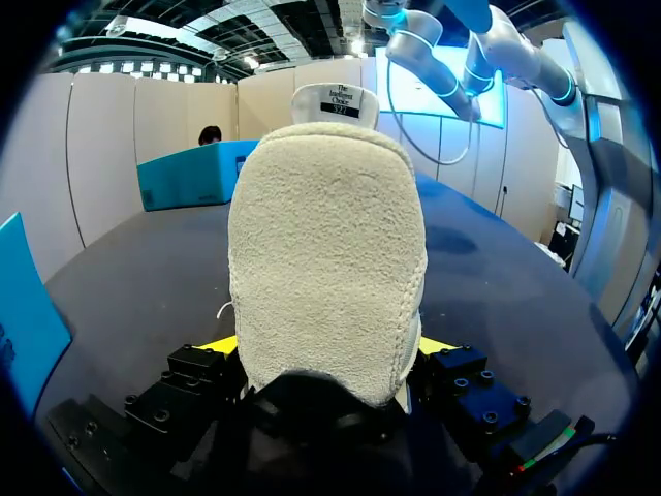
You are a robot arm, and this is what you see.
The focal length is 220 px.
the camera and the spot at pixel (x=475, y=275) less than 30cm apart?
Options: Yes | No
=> Yes
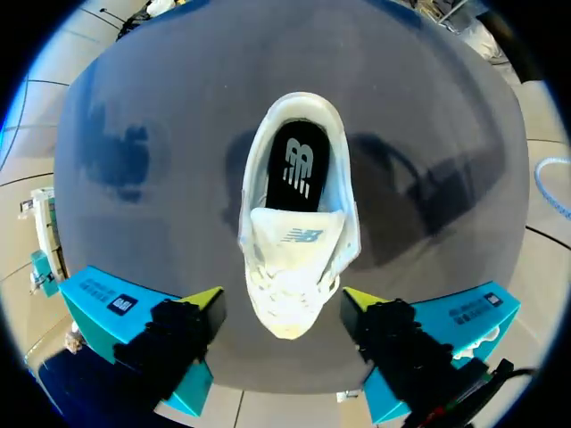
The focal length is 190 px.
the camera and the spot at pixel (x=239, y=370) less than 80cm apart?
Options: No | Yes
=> Yes
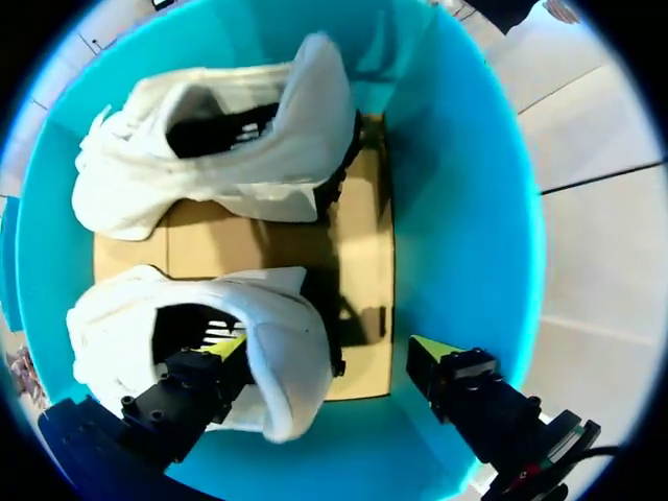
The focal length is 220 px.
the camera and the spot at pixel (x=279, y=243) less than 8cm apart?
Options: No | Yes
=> No
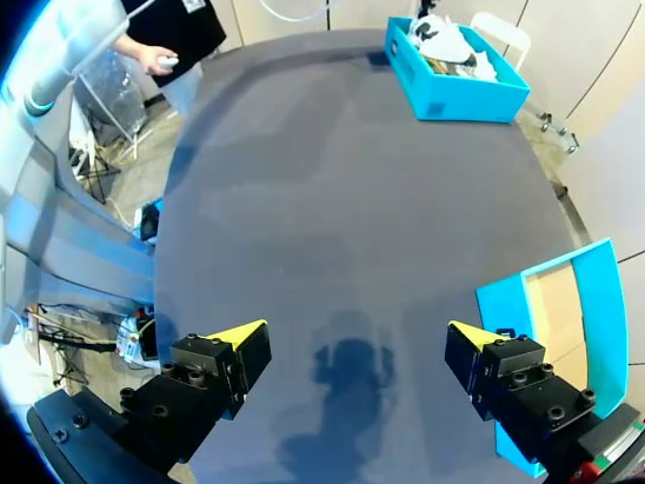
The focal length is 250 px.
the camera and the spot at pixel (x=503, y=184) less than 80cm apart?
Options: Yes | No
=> Yes
